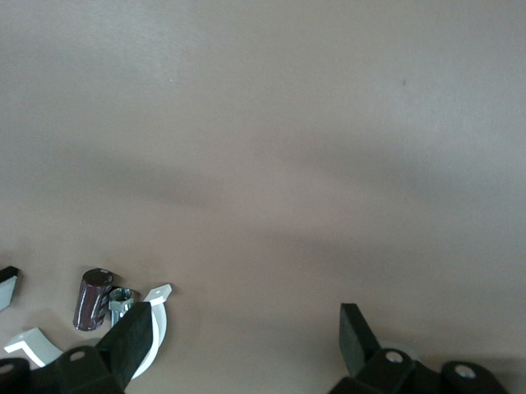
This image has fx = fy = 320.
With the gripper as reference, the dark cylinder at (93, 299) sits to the left.
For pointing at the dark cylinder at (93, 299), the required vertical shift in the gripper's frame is down.
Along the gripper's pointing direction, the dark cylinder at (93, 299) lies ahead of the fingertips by 15.5 cm.
